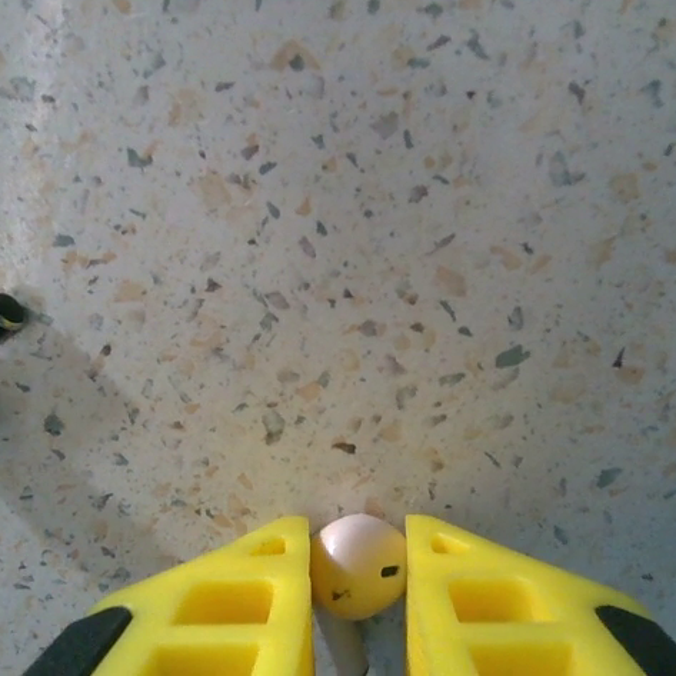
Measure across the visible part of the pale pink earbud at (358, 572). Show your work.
Actual span ≈ 1.6 cm
Edge pixels: (358, 513), (358, 619)
Apparent span = 619 - 513 = 106 px
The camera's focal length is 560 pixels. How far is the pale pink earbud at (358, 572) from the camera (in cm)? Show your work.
Distance from the camera = focal length × actual span / apparent span = 560 × 1.6 / 106 = 8.5 cm
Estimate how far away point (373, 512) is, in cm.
9.3
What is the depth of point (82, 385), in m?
0.089
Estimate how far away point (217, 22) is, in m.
0.072
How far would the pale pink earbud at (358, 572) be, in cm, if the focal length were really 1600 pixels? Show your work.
Distance from the camera = focal length × actual span / apparent span = 1600 × 1.6 / 106 = 24.2 cm
